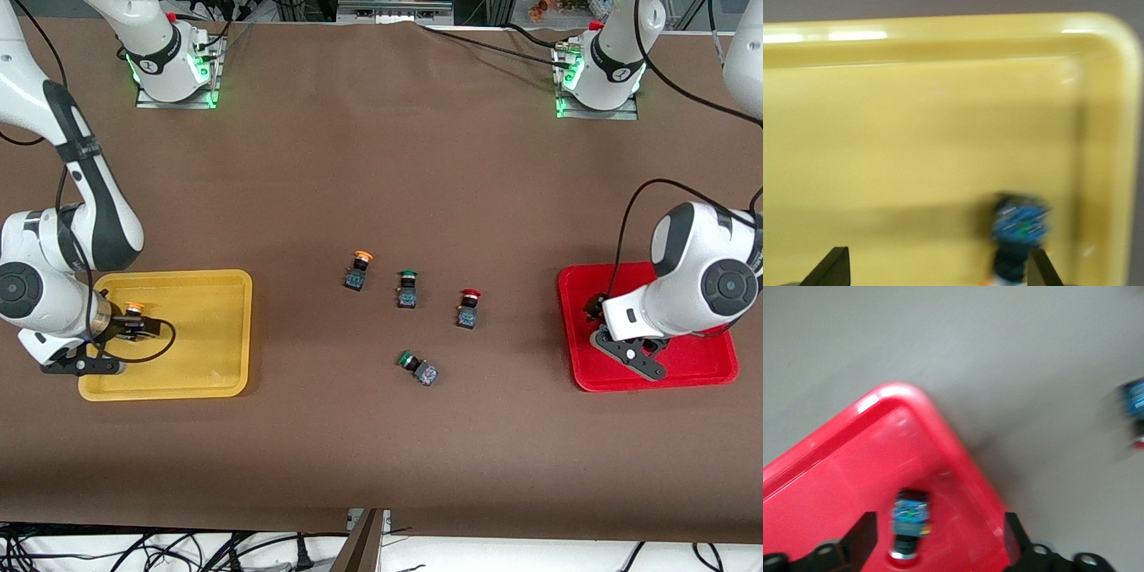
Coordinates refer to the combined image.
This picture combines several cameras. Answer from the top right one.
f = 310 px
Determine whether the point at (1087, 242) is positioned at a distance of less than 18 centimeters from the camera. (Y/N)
N

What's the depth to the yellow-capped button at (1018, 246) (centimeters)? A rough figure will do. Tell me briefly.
In this image, the depth of the yellow-capped button at (1018, 246) is roughly 21 centimeters.

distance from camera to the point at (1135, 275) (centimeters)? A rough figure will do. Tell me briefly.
Measured from the camera, the point at (1135, 275) is 25 centimeters away.

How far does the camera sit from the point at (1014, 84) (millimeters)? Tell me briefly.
Looking through the camera, the point at (1014, 84) is about 217 millimeters away.

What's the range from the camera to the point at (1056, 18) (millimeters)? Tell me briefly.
Relative to the camera, the point at (1056, 18) sits at a depth of 187 millimeters.

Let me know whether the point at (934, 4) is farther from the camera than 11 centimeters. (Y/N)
Y

